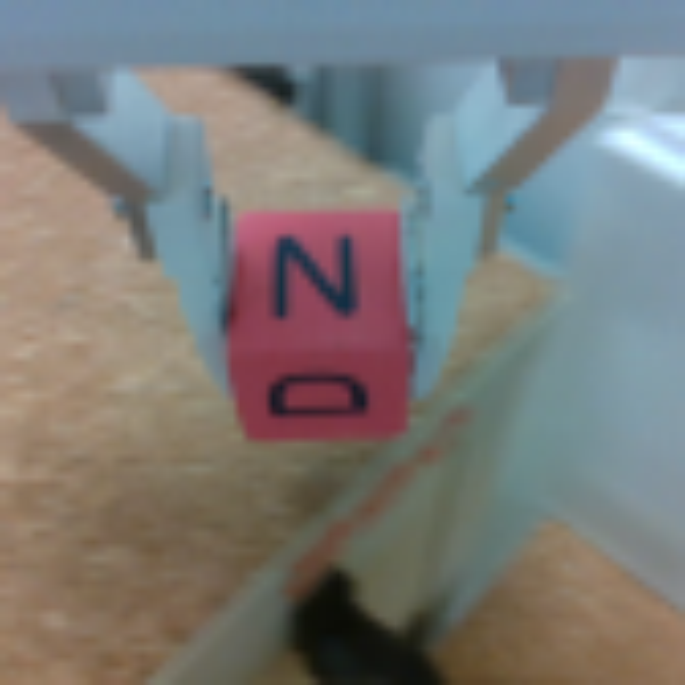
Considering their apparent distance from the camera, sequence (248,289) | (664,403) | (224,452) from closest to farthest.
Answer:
(248,289), (224,452), (664,403)

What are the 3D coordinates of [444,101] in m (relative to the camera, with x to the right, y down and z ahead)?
(0.057, -0.147, 0.523)

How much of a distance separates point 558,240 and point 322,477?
0.799ft

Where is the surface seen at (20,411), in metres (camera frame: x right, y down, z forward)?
(-0.095, 0.020, 0.249)

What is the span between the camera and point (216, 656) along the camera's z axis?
0.221 metres

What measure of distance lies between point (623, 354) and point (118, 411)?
179mm

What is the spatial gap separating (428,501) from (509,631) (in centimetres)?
12.7

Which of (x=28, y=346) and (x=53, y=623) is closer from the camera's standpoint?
(x=53, y=623)

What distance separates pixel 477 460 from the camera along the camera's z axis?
314mm

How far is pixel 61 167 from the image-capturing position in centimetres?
31.1

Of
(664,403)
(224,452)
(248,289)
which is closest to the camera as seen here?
(248,289)

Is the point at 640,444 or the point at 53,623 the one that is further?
the point at 640,444

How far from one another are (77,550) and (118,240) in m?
0.110

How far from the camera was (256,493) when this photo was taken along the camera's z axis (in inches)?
9.27

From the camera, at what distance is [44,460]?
24.0 cm

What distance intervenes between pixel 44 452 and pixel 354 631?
0.337ft

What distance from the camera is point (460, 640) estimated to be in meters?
0.388

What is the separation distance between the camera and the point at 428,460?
10.51 inches

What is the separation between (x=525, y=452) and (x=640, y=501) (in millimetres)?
52

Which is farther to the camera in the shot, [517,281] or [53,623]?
[517,281]

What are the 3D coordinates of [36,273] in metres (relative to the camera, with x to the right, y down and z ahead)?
(-0.102, -0.023, 0.280)

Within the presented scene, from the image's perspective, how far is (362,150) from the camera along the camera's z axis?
62.0 centimetres

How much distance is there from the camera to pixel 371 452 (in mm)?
244
